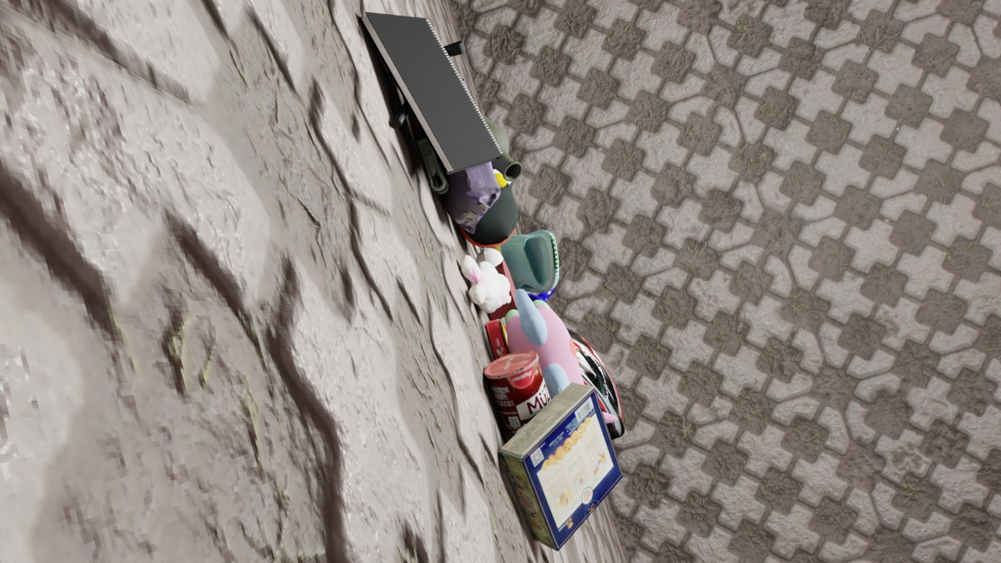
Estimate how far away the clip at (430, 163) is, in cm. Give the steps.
Edges: (423, 137), (442, 194)
Physical size: about 8.0 cm
Size in the image = sqrt((442 - 423)^2 + (194 - 137)^2) = 60 px
Focal length: about 720 px
Distance = focal length * physical size / size in the image = 720 * 8.0 / 60 = 96.0 cm
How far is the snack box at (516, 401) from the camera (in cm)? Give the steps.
Edges: (501, 356), (525, 424)
Physical size: about 9.2 cm
Size in the image = sqrt((525 - 501)^2 + (424 - 356)^2) = 72 px
Distance = focal length * physical size / size in the image = 720 * 9.2 / 72 = 92.0 cm
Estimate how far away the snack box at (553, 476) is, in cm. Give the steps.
Edges: (585, 385), (554, 549)
Physical size: about 20.4 cm
Size in the image = sqrt((585 - 554)^2 + (549 - 385)^2) = 167 px
Distance = focal length * physical size / size in the image = 720 * 20.4 / 167 = 88.0 cm
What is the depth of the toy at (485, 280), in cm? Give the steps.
Edges: (471, 256), (488, 314)
Physical size: about 8.5 cm
Size in the image = sqrt((488 - 471)^2 + (314 - 256)^2) = 60 px
Distance = focal length * physical size / size in the image = 720 * 8.5 / 60 = 102.0 cm
